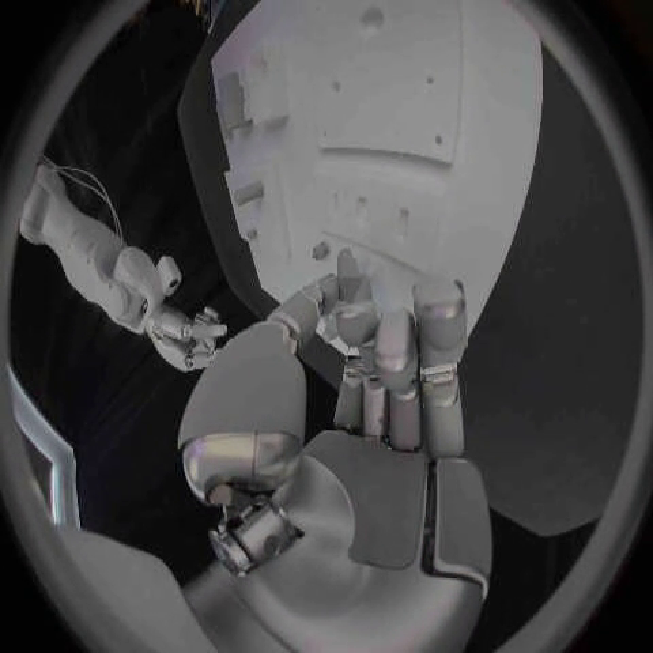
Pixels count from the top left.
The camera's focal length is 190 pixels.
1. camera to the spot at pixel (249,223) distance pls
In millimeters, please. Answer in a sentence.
In this image, the depth of the spot at pixel (249,223) is roughly 278 mm.
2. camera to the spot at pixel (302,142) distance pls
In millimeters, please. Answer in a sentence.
In this image, the depth of the spot at pixel (302,142) is roughly 149 mm.
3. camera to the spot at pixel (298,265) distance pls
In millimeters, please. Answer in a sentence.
In this image, the depth of the spot at pixel (298,265) is roughly 268 mm.
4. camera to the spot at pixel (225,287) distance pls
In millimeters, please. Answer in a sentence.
In this image, the depth of the spot at pixel (225,287) is roughly 1518 mm.
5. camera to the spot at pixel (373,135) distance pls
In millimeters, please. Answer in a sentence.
In this image, the depth of the spot at pixel (373,135) is roughly 105 mm.
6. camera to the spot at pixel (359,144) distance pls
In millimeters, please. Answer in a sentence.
In this image, the depth of the spot at pixel (359,144) is roughly 114 mm.
